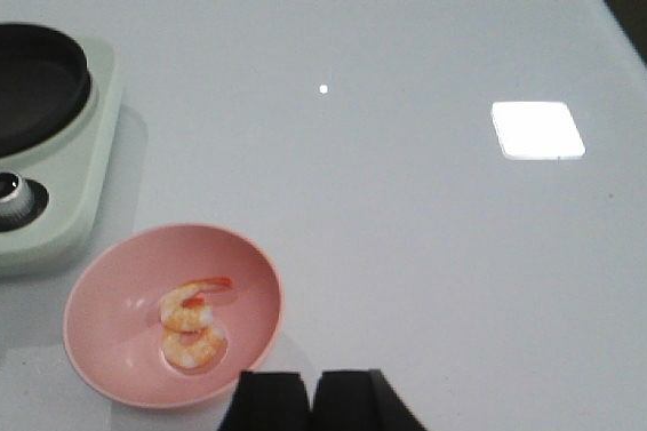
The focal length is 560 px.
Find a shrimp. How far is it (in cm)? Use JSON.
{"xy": [183, 354], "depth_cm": 37.7}
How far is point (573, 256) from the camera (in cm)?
44.3
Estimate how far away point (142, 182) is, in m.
0.493
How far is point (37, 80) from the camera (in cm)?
48.6
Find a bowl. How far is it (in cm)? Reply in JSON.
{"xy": [112, 326], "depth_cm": 37.5}
